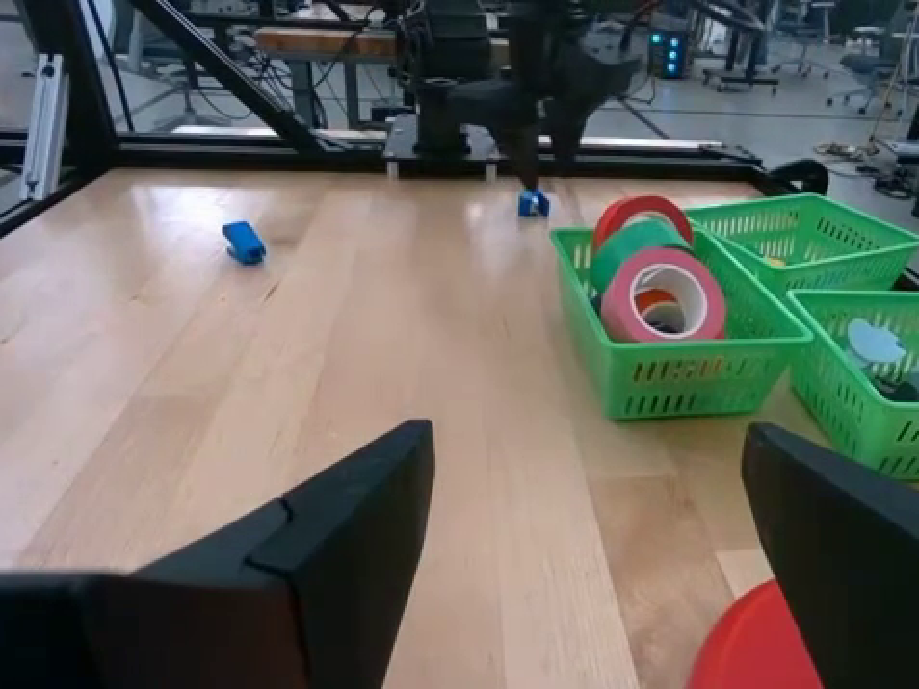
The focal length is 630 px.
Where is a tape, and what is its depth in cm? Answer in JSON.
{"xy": [661, 268], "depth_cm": 33.8}
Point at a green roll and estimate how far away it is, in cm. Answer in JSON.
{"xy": [648, 233], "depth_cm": 36.6}
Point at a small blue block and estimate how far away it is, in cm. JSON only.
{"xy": [245, 249], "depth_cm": 47.1}
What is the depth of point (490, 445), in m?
0.321
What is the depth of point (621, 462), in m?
0.315
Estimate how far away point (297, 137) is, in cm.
67.6
